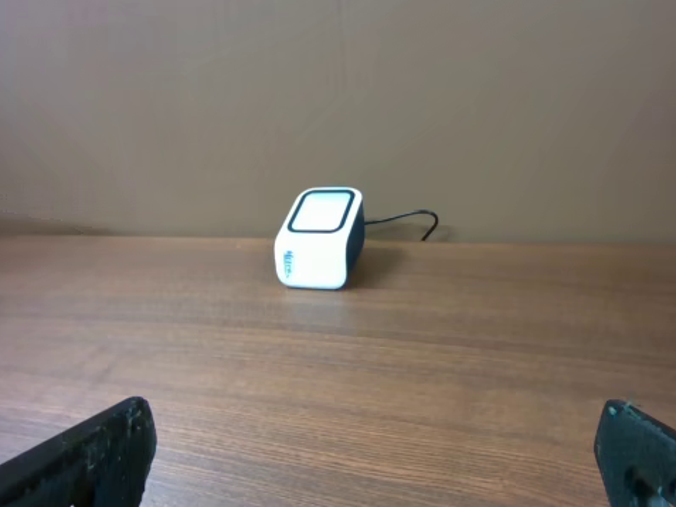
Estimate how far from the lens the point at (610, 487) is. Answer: 8.5 cm
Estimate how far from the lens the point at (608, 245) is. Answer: 54.6 cm
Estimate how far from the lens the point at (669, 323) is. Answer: 39.6 cm
